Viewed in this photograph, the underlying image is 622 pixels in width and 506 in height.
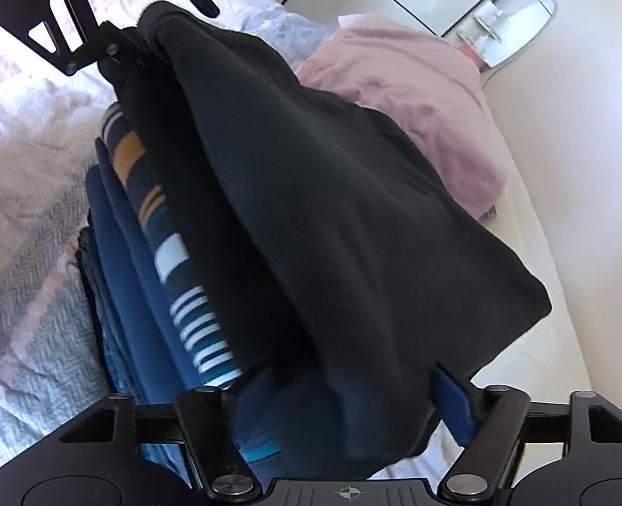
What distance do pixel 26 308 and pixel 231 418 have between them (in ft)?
1.177

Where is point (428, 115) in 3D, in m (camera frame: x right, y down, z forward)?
(0.217, -0.264, 0.694)

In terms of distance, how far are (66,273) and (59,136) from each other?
214mm

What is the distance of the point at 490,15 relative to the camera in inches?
65.26

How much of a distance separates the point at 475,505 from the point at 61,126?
23.86 inches

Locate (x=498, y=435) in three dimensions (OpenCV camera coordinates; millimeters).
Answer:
(37, 37, 68)

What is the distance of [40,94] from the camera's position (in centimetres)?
47.2

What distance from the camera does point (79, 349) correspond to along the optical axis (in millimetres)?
331

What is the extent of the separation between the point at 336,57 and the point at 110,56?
602 millimetres

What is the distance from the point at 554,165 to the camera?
0.950 metres

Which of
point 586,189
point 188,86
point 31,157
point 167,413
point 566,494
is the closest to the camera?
point 566,494

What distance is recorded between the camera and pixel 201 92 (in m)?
0.164

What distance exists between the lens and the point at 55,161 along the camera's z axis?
432 millimetres

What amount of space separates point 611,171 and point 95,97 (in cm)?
111.9

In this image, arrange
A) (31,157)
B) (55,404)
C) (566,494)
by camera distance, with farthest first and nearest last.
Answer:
(31,157)
(55,404)
(566,494)

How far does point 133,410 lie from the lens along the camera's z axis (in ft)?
0.257

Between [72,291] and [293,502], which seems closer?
[293,502]

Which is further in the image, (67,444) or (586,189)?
(586,189)

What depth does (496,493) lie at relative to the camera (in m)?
0.052

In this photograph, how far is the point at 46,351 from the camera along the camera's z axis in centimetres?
30.8

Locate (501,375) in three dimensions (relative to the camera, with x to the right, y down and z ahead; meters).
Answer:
(0.287, 0.185, 0.530)

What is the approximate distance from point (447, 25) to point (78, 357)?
2.357 m

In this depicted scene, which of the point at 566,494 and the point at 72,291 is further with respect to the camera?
the point at 72,291
